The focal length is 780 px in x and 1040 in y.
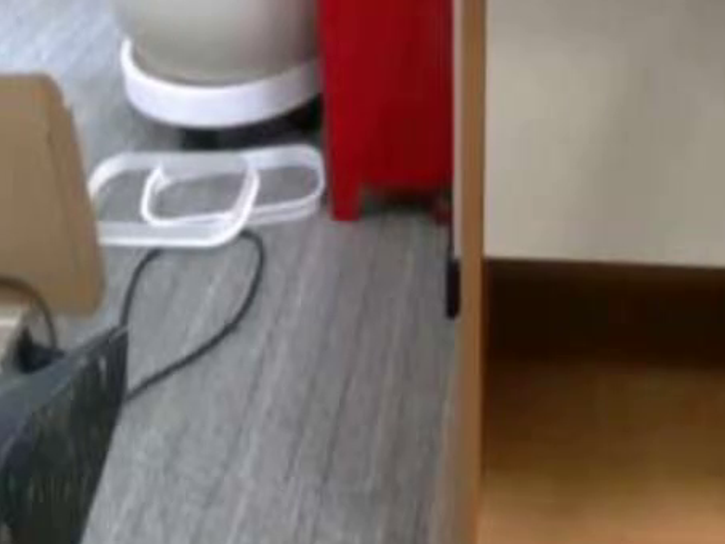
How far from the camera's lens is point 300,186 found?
3.654 feet

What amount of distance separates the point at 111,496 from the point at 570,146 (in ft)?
1.743

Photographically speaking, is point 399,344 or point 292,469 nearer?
point 292,469

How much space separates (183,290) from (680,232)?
0.671m

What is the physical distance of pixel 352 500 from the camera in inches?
28.92

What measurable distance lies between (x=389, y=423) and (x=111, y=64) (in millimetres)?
936

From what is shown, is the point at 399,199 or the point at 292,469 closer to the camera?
the point at 292,469

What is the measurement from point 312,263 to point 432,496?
34.0cm

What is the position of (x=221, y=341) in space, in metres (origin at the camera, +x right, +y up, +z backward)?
(-0.162, -0.061, -0.907)

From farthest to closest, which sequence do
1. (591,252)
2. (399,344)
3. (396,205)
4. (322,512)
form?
(396,205), (399,344), (322,512), (591,252)

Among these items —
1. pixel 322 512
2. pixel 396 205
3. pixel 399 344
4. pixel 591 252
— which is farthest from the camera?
pixel 396 205

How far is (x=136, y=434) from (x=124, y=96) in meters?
0.688

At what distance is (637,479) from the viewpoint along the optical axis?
633mm

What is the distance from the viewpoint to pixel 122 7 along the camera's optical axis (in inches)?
43.85

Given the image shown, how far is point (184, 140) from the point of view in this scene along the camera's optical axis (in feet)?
4.013

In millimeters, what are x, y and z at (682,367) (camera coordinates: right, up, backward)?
(298, -67, -719)

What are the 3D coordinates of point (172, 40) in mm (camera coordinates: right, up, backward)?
(-261, 237, -1096)

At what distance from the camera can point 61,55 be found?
1523mm

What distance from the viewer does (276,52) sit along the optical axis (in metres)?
1.109

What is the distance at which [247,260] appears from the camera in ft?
3.322

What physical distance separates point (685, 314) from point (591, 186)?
1.260 ft

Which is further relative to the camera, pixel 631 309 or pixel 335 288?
pixel 335 288

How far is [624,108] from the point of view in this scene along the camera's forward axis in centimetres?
41.8
